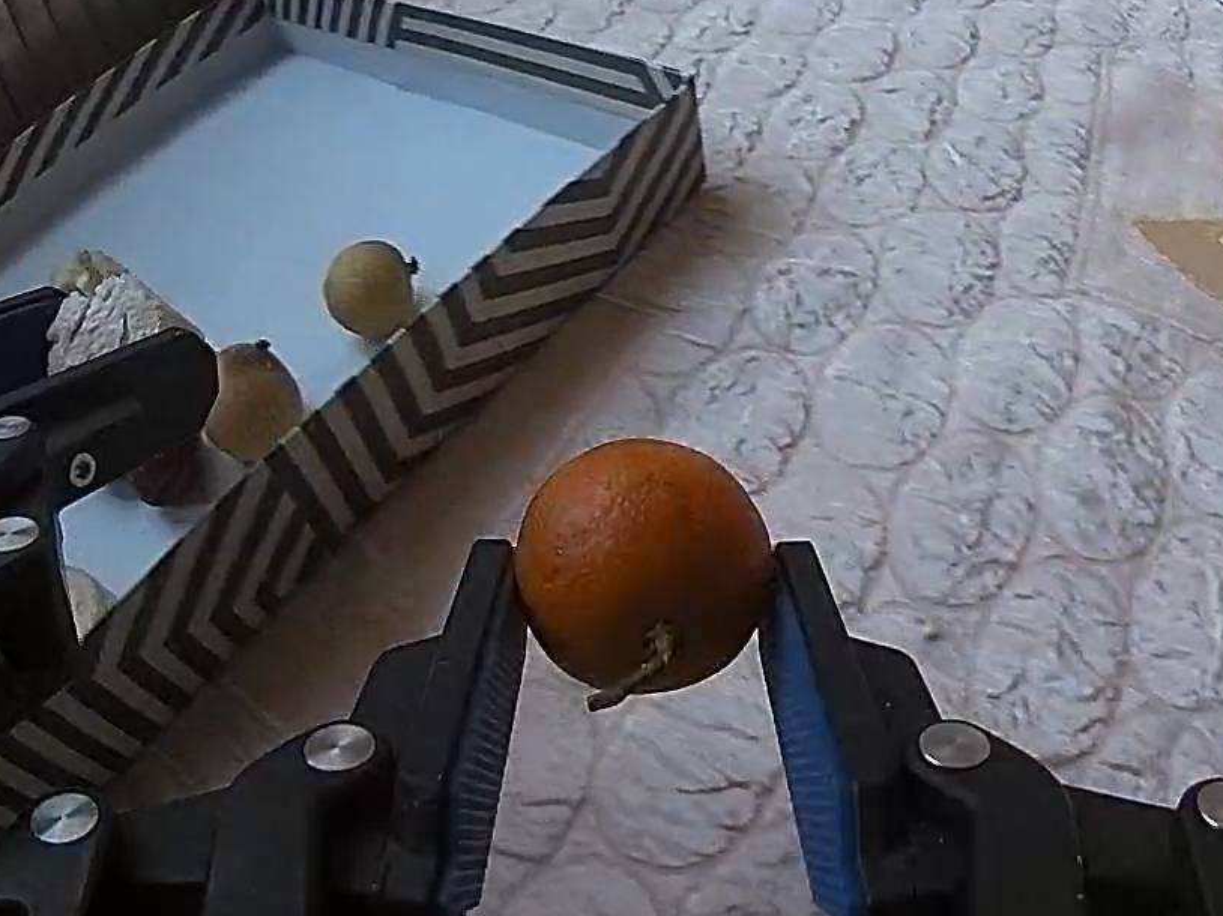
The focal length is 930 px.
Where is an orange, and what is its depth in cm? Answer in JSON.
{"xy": [637, 541], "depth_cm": 10.3}
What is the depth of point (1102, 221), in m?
0.237
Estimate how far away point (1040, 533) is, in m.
0.176
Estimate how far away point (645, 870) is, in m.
0.142
